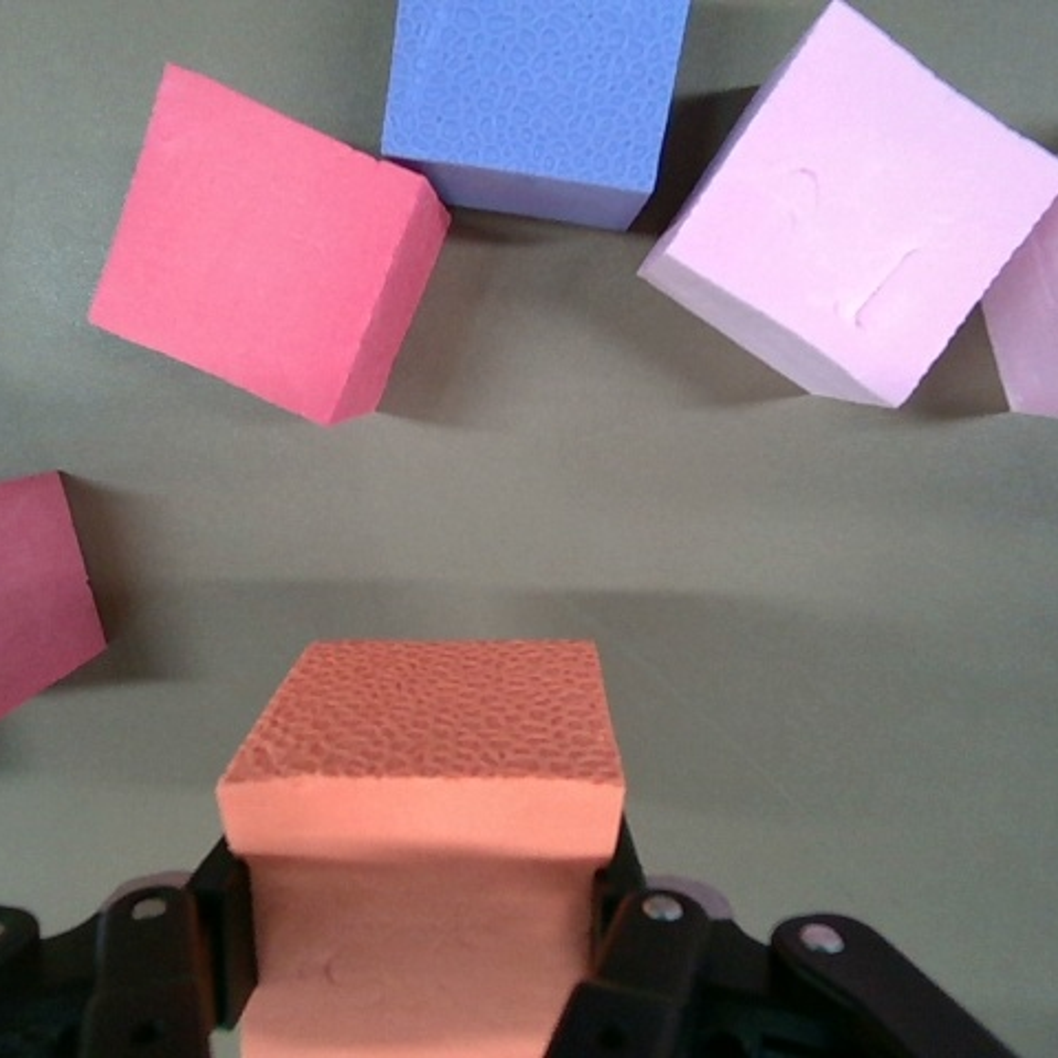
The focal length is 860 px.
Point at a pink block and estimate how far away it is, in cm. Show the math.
Pixel: (272, 254)
Edges: (211, 373), (317, 133)
Apparent size = sqrt((317 - 211)**2 + (373 - 133)**2) = 262 px
Physical size ~ 5.8 cm
Depth = focal length * physical size / apparent size = 860 * 5.8 / 262 = 19.0 cm
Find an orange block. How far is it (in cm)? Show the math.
Pixel: (419, 799)
Edges: (234, 849), (611, 849)
Apparent size = 611 - 234 = 377 px
Physical size ~ 5.8 cm
Depth = focal length * physical size / apparent size = 860 * 5.8 / 377 = 13.2 cm
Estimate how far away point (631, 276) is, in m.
0.243
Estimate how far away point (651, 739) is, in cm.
27.2
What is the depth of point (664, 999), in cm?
8.9
